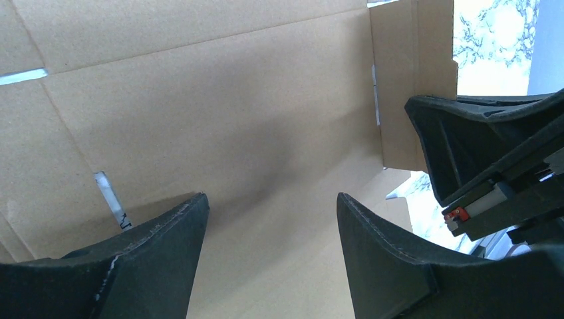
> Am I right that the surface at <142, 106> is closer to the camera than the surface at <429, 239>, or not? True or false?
True
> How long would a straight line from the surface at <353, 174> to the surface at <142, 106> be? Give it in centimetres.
It's about 16.0 cm.
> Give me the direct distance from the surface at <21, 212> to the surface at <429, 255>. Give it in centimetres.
roughly 13.9 cm
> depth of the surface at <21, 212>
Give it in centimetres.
Its depth is about 10.7 cm.
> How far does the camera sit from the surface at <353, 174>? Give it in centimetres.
It's about 22.9 cm away.
